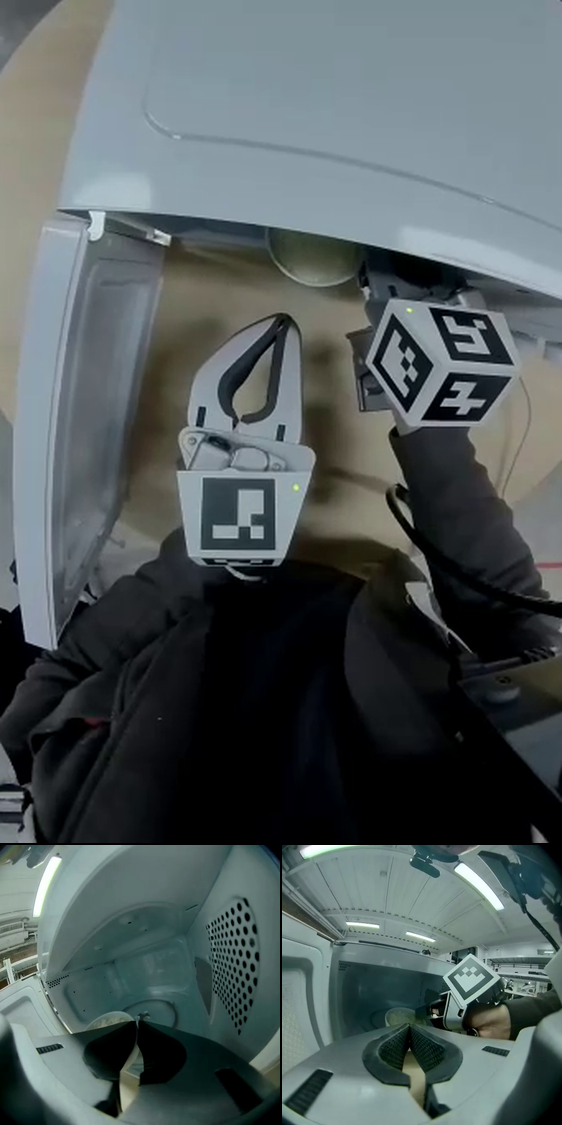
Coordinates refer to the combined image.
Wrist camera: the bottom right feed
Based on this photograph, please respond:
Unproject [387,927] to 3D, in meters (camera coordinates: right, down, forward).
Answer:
(-1.386, -2.492, 2.898)

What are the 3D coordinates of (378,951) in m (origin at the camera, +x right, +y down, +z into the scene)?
(-0.078, -0.061, 0.131)

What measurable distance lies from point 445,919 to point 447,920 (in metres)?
0.091

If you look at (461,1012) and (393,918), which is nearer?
(461,1012)

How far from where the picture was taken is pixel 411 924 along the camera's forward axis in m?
2.435

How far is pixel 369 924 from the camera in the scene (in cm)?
202.7

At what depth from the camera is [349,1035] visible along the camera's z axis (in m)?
0.146

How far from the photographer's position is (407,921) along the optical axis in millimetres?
2367

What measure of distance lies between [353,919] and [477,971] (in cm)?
413.8

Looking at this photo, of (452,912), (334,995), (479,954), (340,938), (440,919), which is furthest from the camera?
(479,954)

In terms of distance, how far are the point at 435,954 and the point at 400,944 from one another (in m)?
2.241

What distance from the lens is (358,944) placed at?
0.371 ft

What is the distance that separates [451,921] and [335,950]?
10.501ft

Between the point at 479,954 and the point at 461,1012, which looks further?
the point at 479,954

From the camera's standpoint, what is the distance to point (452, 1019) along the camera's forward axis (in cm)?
11.9

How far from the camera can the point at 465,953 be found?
6.567 meters

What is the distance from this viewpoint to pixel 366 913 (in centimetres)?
174.8
